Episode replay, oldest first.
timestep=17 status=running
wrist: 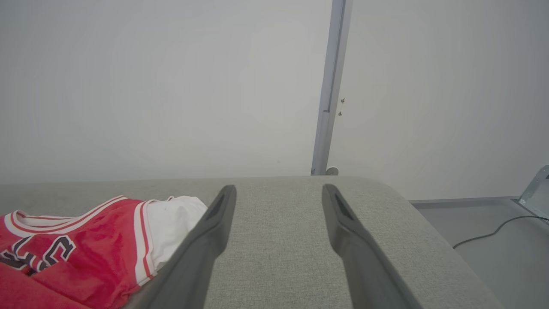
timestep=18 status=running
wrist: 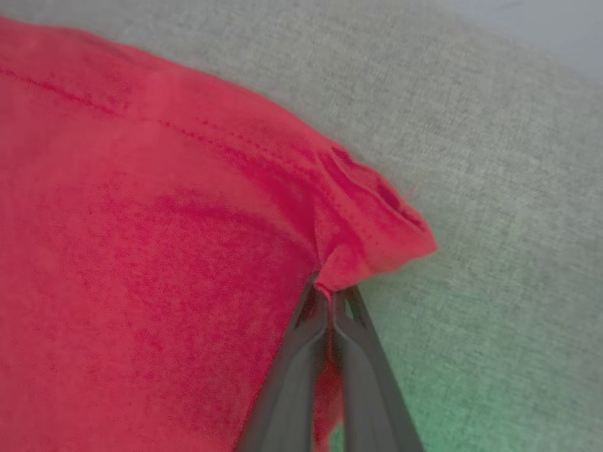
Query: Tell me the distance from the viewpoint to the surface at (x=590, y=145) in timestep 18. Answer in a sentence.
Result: It's about 10.4 cm away.
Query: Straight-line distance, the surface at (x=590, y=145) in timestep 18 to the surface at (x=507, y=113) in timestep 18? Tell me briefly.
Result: About 3.3 cm apart.
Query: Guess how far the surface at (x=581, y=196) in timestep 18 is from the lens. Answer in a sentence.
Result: I'd say 10.2 cm.
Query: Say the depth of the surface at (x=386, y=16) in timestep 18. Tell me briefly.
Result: Estimated at 11.6 cm.
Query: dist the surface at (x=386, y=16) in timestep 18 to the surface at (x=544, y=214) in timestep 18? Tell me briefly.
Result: Looks like 9.5 cm.
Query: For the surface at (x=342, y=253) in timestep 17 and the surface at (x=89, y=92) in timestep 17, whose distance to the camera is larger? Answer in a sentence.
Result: The farther one is the surface at (x=89, y=92) in timestep 17.
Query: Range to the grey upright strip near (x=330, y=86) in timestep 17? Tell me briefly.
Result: Around 55.7 cm.
